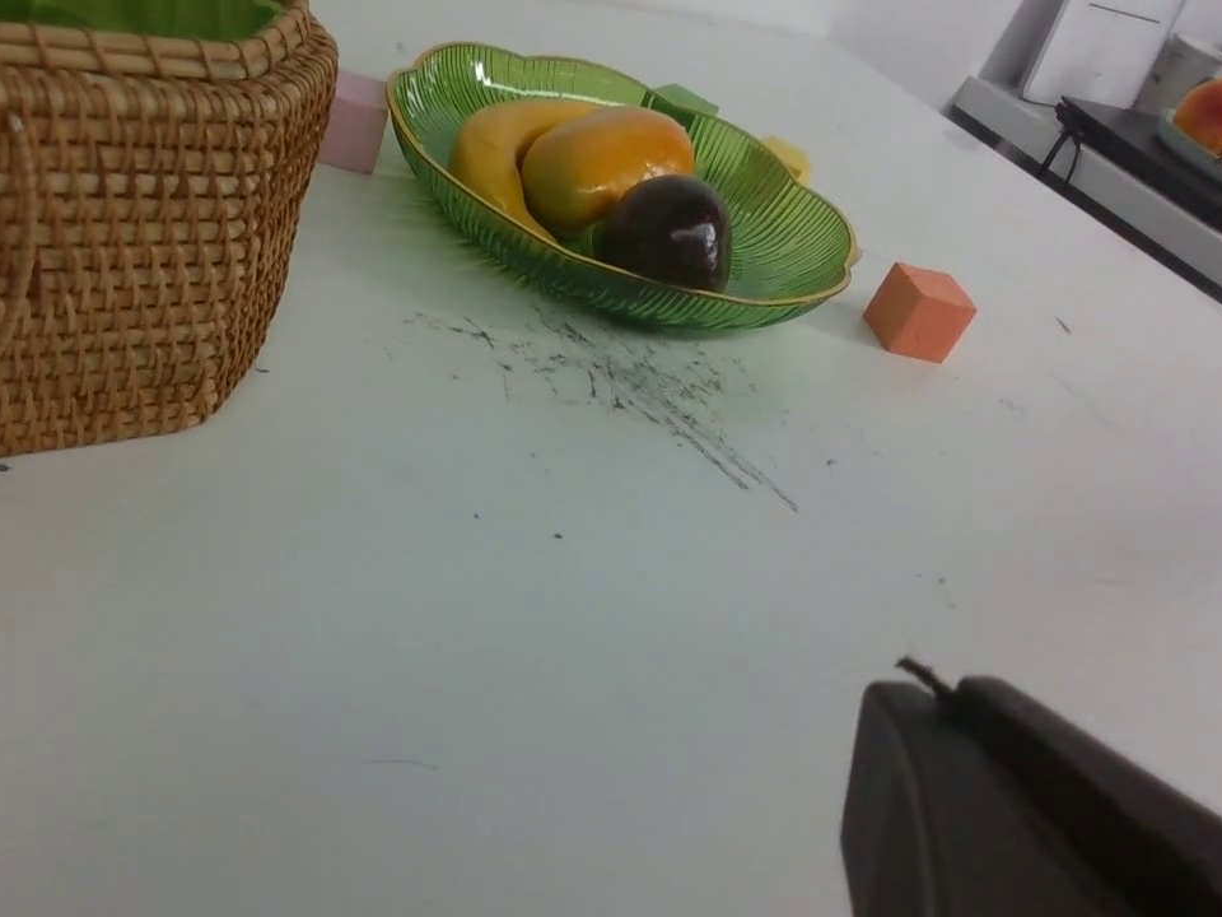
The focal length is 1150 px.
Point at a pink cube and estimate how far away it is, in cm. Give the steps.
Location: (357, 125)
Endpoints: (346, 169), (367, 78)
Span in pixels = √((367 − 346)² + (169 − 78)²) = 93 px
Real span ≈ 4.4 cm
Distance = focal length × real span ÷ span in pixels = 1150 × 4.4 ÷ 93 = 54.4 cm
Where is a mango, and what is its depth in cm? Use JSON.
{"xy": [621, 144], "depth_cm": 53.9}
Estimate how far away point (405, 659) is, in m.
0.34
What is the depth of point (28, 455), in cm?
34.2
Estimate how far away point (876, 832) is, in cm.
10.8
